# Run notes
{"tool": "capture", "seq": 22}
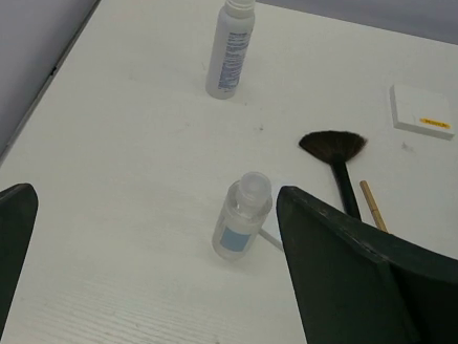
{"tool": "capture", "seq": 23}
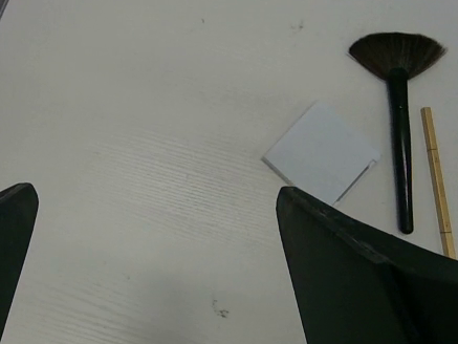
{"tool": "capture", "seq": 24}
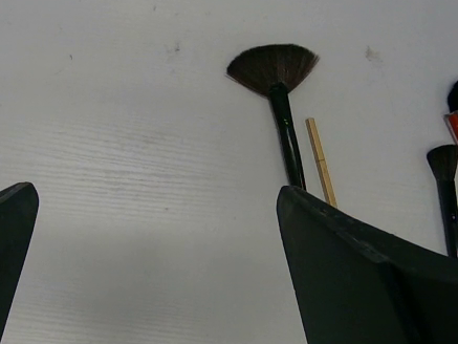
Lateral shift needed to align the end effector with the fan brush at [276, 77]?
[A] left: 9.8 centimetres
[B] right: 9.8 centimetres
B
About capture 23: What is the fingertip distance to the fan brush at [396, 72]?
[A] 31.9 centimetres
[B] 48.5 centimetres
A
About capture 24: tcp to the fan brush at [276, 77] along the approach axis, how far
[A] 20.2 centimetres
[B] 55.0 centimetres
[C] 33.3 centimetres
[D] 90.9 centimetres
A
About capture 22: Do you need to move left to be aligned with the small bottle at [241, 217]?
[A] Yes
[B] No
B
